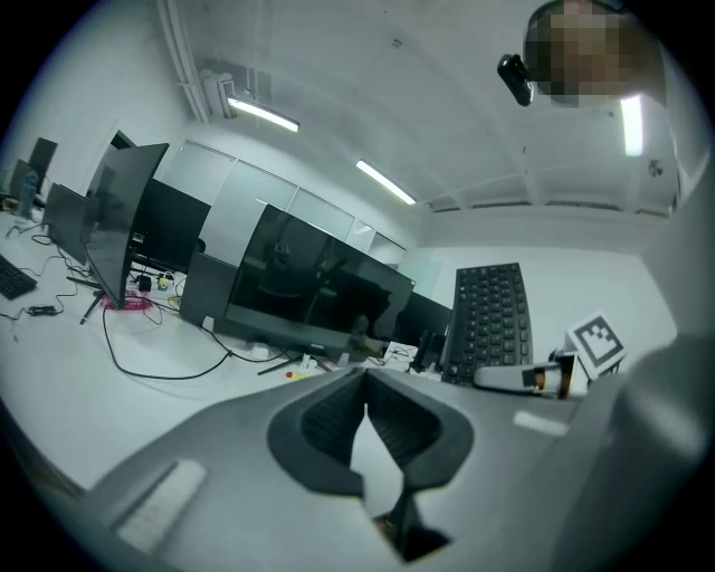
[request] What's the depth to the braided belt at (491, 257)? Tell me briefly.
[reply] I can't spot any braided belt.
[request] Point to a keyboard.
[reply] (488, 318)
